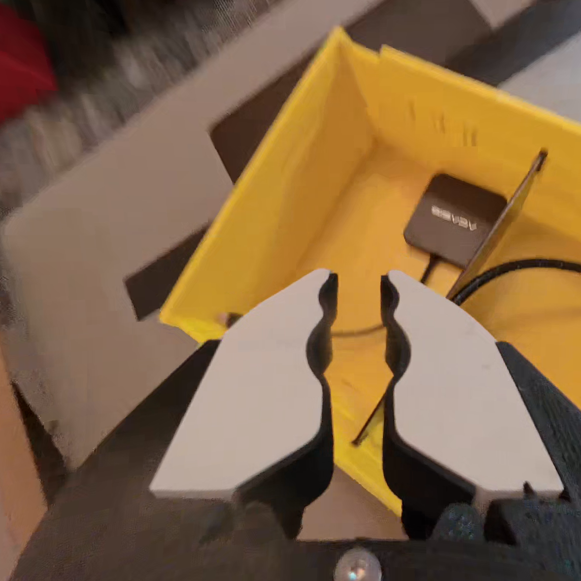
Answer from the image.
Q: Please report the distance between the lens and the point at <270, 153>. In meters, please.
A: About 0.255 m
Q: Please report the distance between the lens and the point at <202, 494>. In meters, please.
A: About 0.065 m
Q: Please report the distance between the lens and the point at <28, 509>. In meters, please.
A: About 0.368 m
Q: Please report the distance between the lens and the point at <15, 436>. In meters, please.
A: About 0.393 m
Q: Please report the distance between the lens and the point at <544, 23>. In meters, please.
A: About 0.286 m
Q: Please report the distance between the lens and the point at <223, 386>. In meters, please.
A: About 0.085 m
